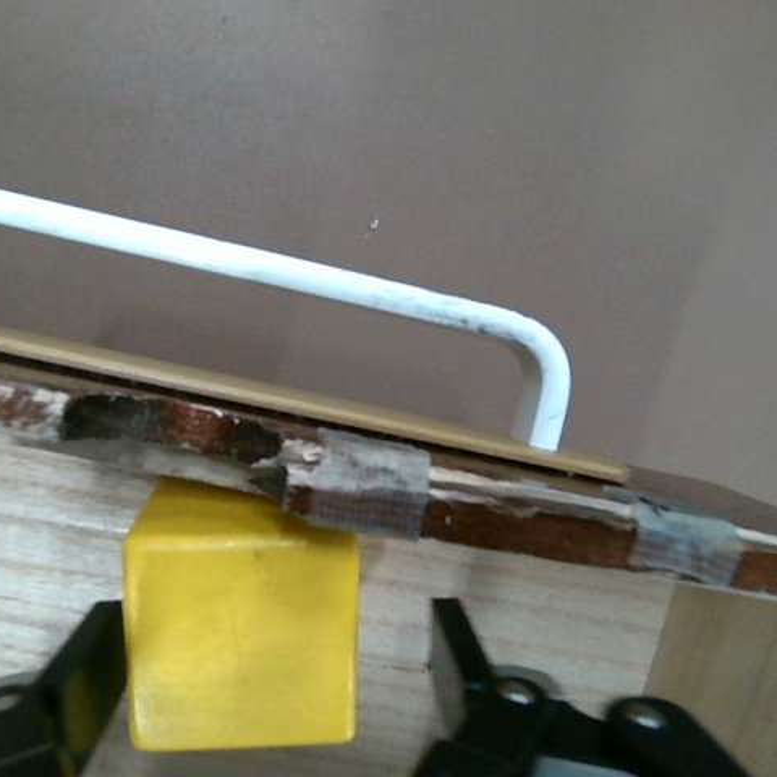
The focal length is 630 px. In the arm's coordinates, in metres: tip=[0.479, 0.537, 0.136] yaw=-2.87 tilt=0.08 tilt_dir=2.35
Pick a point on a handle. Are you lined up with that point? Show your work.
Handle: pixel (219, 250)
Going straight down, the gripper lands at: (278, 619)
Error right in the image ≈ -0.010 m
Error up in the image ≈ 0.094 m
Image right, in the arm's axes = (cos(yaw), sin(yaw)) = (cos(-2.87), sin(-2.87)) = (-0.963, -0.268)
Image up, in the arm's axes = (-sin(yaw), cos(yaw)) = (0.268, -0.963)
Move = error right × image right + error up × image up = -0.010 × (-0.963, -0.268) + 0.094 × (0.268, -0.963) = (0.035, -0.088) m
New position = tip + move = (0.479, 0.537) + (0.035, -0.088) = (0.514, 0.449) m
Distance to move = √(0.035² + (-0.088)²) = 0.095 m
Lined up (within 0.02 m)? 0.095 ≥ 0.02, so no
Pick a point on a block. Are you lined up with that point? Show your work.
Block: pixel (245, 633)
Going straight down, the gripper lands at: (278, 619)
Error right in the image ≈ -0.006 m
Error up in the image ≈ 0.017 m, after correcting for the viewing angle (in raw pixels, the point is below the landing spot)
Image right, in the arm's axes = (cos(yaw), sin(yaw)) = (cos(-2.87), sin(-2.87)) = (-0.963, -0.268)
Image up, in the arm's axes = (-sin(yaw), cos(yaw)) = (0.268, -0.963)
Move = error right × image right + error up × image up = -0.006 × (-0.963, -0.268) + 0.017 × (0.268, -0.963) = (0.010, -0.015) m
New position = tip + move = (0.479, 0.537) + (0.010, -0.015) = (0.489, 0.522) m
Distance to move = √(0.010² + (-0.015)²) = 0.018 m
Lined up (within 0.02 m)? 0.018 < 0.02, so yes
